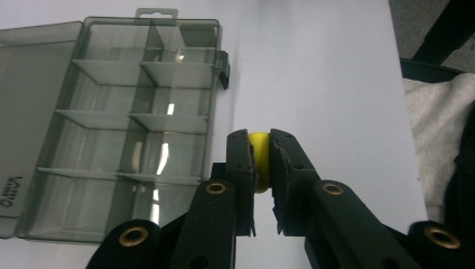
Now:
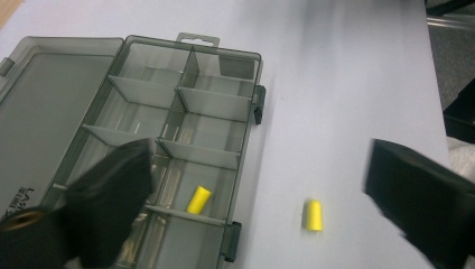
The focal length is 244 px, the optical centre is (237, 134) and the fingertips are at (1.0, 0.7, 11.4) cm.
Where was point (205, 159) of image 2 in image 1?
[179, 127]
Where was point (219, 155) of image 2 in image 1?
[190, 121]
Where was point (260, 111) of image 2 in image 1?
[224, 75]
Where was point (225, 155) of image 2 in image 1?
[195, 120]
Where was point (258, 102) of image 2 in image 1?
[221, 67]
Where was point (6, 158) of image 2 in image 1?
out of view
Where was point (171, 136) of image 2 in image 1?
[143, 110]
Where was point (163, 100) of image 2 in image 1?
[131, 77]
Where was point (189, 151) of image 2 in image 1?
[163, 122]
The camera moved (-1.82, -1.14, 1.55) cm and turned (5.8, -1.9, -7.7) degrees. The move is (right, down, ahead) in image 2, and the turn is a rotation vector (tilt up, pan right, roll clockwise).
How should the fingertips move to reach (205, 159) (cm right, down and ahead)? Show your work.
In image 1: (179, 127)
Lens distortion: small
With the camera's turn undone = (179, 127) rotated by (-5.8, 1.9, 7.7) degrees = (187, 144)
Shift in x = 187 − 205 = -18 px
Pixels from centre = 187 − 237 = -50 px
Depth = (focal length × move right − pixels from centre × move ahead) / shift = (244 × (-1.82) − (-50) × 1.55) / (-18) = (-444.08 − (-77.5)) / (-18) = -366.58 / (-18) = 20.4 cm
Right of the camera = (x − centre x) × depth / focal length = (205 − 237) × 20.4 / 244 = -2.7 cm
Down from the camera = (y − centre y) × depth / focal length = (159 − 134) × 20.4 / 244 = 2.1 cm
From the fingertips = (right, down, depth) − fingertips = (-2.7, 2.1, 20.4) − (1.0, 0.7, 11.4) = (-3.7, 1.4, 9.0) cm
Would the fingertips close on that exact spot? no
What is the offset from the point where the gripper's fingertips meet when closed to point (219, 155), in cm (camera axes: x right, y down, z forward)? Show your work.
In image 1: (190, 121)
Lens distortion: small
With the camera's turn undone = (190, 121) rotated by (-5.8, 1.9, 7.7) degrees = (199, 140)
Shift in x = 199 − 219 = -20 px
Pixels from centre = 199 − 237 = -38 px
Depth = (focal length × move right − pixels from centre × move ahead) / shift = (244 × (-1.82) − (-38) × 1.55) / (-20) = (-444.08 − (-58.9)) / (-20) = -385.18 / (-20) = 19.3 cm
Right of the camera = (x − centre x) × depth / focal length = (219 − 237) × 19.3 / 244 = -1.4 cm
Down from the camera = (y − centre y) × depth / focal length = (155 − 134) × 19.3 / 244 = 1.7 cm
From the fingertips = (right, down, depth) − fingertips = (-1.4, 1.7, 19.3) − (1.0, 0.7, 11.4) = (-2.4, 1.0, 7.9) cm
Would the fingertips close on that exact spot? no
